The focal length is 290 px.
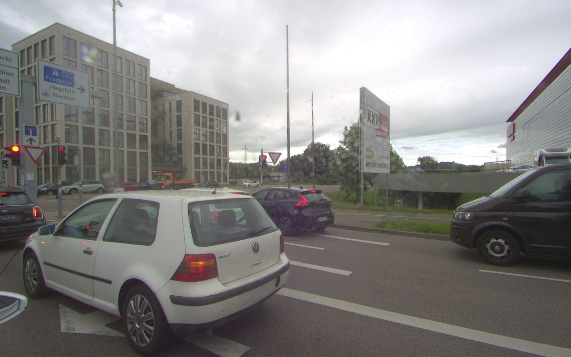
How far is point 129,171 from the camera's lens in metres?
59.2

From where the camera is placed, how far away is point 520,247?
17.8ft

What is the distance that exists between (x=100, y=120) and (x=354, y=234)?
59.5m

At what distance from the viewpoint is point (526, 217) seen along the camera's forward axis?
537 cm

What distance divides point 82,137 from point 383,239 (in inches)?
2304

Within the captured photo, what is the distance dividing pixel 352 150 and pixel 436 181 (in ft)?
36.1

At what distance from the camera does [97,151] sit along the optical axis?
176 feet

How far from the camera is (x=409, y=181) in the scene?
73.1 ft

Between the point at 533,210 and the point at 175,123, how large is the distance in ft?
264

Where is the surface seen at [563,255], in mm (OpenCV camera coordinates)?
(4852, 1198, 5100)

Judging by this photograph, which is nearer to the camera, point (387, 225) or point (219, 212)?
point (219, 212)

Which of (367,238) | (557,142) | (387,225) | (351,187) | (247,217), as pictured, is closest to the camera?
(247,217)

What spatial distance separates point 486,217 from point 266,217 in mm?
4700

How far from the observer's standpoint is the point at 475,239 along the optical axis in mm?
5832

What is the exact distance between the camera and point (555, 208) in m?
5.16

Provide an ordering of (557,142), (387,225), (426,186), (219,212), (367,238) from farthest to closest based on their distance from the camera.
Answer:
1. (557,142)
2. (426,186)
3. (387,225)
4. (367,238)
5. (219,212)

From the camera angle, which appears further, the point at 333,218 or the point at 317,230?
the point at 317,230

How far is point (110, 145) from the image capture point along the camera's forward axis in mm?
55949

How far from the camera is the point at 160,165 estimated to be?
6848 cm

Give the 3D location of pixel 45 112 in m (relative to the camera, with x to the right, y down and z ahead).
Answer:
(-42.14, -11.96, 51.25)

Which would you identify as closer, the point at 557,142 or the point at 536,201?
the point at 536,201

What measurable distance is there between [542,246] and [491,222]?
835 millimetres

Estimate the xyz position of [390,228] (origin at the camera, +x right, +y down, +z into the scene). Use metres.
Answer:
(3.38, 1.39, 9.41)
